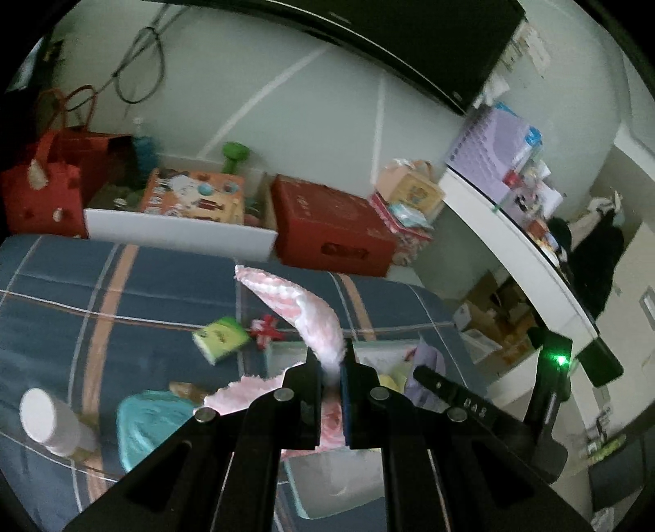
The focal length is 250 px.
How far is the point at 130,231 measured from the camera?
355 mm

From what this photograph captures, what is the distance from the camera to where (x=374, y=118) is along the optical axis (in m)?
0.634

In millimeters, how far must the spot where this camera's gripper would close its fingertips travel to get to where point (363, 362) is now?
288

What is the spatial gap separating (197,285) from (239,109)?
48.7 centimetres

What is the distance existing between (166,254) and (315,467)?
1.311 ft

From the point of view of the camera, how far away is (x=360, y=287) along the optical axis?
0.543m

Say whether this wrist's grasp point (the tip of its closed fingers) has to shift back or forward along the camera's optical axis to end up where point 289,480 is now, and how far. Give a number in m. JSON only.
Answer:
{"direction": "forward", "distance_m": 0.090}

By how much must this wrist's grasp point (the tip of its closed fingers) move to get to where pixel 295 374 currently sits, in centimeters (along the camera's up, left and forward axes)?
(0.0, 1.1, -4.1)

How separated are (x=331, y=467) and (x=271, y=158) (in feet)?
2.407

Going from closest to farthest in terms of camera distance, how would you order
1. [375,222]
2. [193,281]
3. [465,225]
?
[193,281]
[375,222]
[465,225]

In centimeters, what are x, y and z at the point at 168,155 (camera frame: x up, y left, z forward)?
(35.2, 44.1, 53.4)

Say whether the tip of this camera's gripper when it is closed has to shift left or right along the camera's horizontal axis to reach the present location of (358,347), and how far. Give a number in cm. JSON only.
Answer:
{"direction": "right", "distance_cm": 5.2}

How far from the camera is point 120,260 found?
31.1 cm

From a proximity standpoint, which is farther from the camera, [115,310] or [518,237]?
[518,237]

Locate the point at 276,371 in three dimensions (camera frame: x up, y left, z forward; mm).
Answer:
(-121, 67, 317)

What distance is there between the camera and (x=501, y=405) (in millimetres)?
547

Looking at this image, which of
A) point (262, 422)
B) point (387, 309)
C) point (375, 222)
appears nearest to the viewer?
point (262, 422)

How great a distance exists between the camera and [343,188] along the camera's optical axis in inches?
31.69

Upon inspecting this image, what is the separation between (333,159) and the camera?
0.715 metres

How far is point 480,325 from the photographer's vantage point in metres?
0.752

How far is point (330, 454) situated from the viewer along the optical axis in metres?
0.264

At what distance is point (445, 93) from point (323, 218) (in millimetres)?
466

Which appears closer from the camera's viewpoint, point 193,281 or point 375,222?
point 193,281

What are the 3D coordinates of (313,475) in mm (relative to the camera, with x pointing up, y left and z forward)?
(-233, 16, 235)

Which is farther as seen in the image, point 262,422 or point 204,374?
point 204,374

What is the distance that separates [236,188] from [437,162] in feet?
2.346

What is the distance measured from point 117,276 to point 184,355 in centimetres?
17.6
